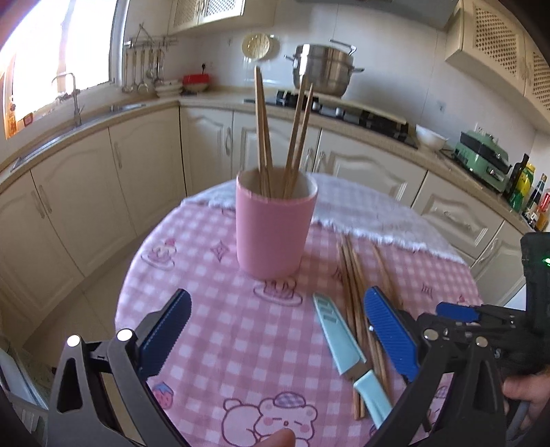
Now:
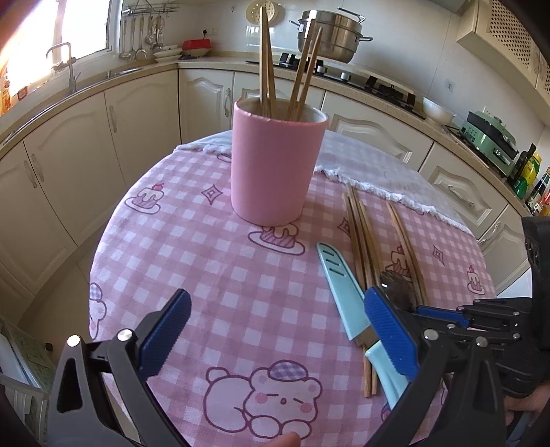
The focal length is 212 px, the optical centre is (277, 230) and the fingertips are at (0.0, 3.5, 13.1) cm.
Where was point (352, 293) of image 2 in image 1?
[343, 335]
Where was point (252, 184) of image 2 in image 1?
[255, 250]
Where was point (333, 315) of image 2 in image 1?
[326, 354]
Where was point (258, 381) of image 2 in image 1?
[265, 408]
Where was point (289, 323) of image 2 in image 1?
[290, 362]
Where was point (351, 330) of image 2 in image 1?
[342, 367]
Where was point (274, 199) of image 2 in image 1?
[274, 261]
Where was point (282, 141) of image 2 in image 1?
[279, 218]
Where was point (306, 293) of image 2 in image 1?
[303, 337]
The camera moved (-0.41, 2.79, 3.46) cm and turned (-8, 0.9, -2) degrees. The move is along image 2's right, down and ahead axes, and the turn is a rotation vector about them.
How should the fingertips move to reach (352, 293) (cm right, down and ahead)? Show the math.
Match in image 1: (343, 335)
Lens distortion: too large to triangulate
Estimated depth ≈ 16.7 cm
Right of the camera ≈ 6.4 cm
Down from the camera ≈ 5.4 cm
From the fingertips = (right, down, depth) − fingertips = (6.4, 5.4, 16.7) − (0.0, 3.5, 13.1) = (6.4, 1.9, 3.6) cm
Would closing now pinch that exact spot? no
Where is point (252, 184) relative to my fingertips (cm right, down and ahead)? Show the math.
Match in image 1: (255, 250)
Lens distortion: small
With the camera's turn undone = (255, 250) rotated by (8, -0.9, 2) degrees = (252, 220)
Parallax in y = 220 − 184 = 36 px
Pixels from centre = 220 − 230 = -10 px
Depth = (focal length × move down − pixels from centre × move ahead) / parallax = (212 × 2.79 − (-10) × 3.46) / 36 = (591.48 − (-34.6)) / 36 = 626.08 / 36 = 17.4 cm
Right of the camera = (x − centre x) × depth / focal length = (252 − 277) × 17.4 / 212 = -2.1 cm
Down from the camera = (y − centre y) × depth / focal length = (184 − 230) × 17.4 / 212 = -3.8 cm
From the fingertips = (right, down, depth) − fingertips = (-2.1, -3.8, 17.4) − (0.0, 3.5, 13.1) = (-2.1, -7.3, 4.3) cm
Would closing now pinch that exact spot? no
